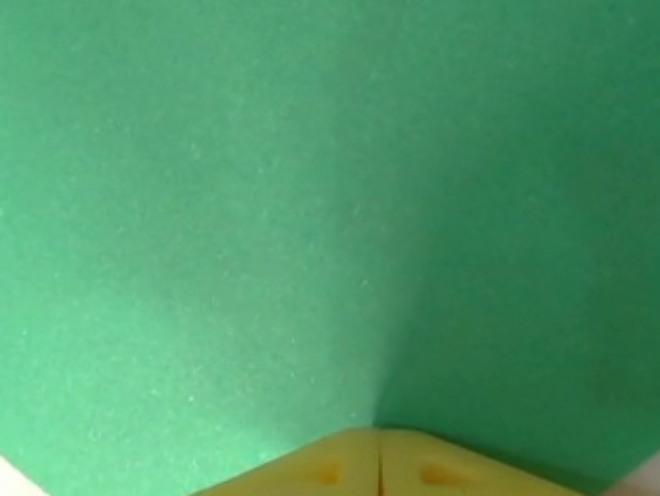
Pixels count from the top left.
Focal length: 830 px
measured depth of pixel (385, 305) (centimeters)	8.7
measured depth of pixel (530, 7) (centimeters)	6.6
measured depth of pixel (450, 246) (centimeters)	8.0
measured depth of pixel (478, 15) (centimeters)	6.9
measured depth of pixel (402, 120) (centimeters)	7.8
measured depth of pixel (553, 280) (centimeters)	7.5
